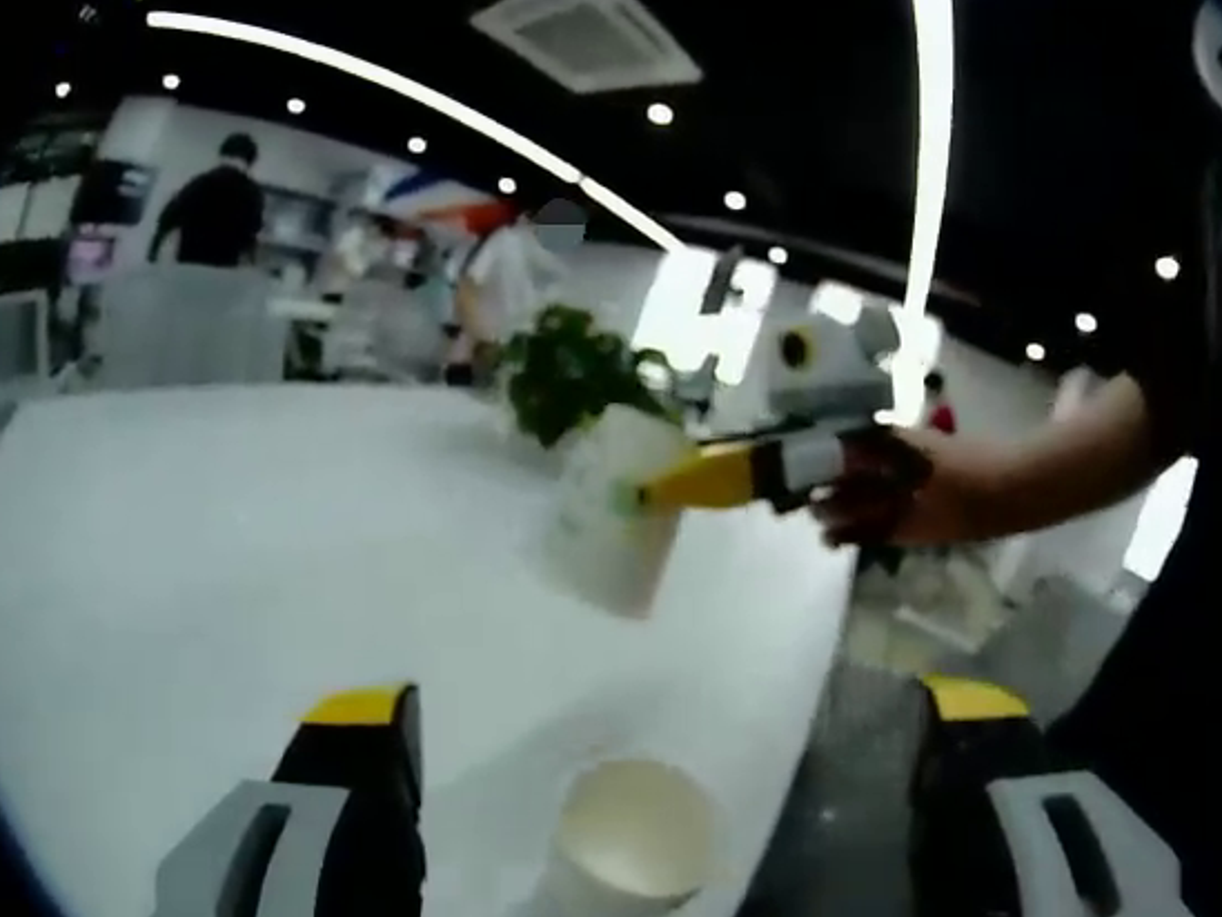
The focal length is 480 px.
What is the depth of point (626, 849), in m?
0.148
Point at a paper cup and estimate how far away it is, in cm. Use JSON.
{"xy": [606, 548], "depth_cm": 19.7}
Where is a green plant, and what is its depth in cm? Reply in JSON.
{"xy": [570, 370], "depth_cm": 75.3}
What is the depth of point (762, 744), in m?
0.362
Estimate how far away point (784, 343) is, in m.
0.279
